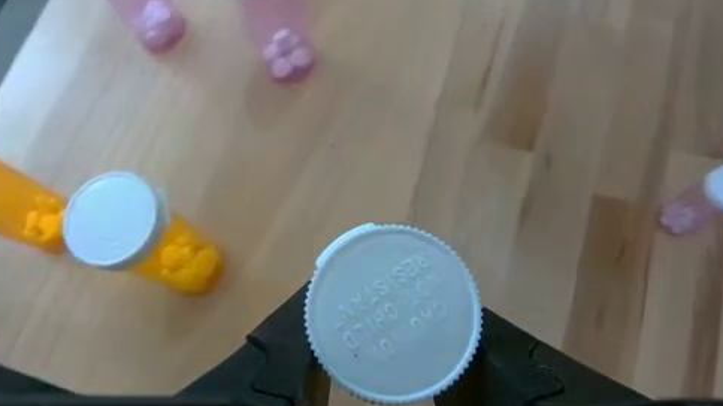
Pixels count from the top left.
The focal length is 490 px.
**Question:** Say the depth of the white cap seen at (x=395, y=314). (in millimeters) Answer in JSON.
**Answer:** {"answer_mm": 70}

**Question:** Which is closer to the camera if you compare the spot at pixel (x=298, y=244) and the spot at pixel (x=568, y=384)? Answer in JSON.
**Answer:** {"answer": "spot at pixel (x=568, y=384)"}

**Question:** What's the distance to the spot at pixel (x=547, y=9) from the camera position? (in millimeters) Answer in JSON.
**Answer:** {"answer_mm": 394}

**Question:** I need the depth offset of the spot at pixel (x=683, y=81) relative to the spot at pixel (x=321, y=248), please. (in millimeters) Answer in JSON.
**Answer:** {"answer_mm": 181}

